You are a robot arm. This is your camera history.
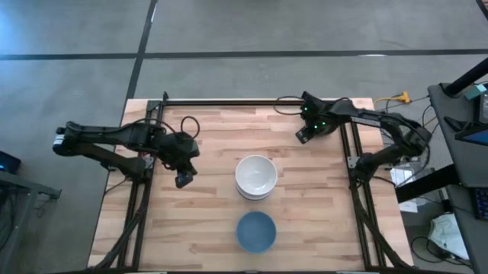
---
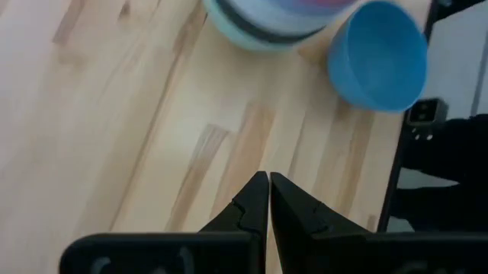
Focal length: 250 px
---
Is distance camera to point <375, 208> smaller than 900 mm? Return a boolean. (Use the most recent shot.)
True
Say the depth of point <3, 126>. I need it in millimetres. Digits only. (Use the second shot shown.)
232
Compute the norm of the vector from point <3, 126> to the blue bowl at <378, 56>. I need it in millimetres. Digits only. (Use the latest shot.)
479
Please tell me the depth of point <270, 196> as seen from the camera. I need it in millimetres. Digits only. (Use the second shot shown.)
90
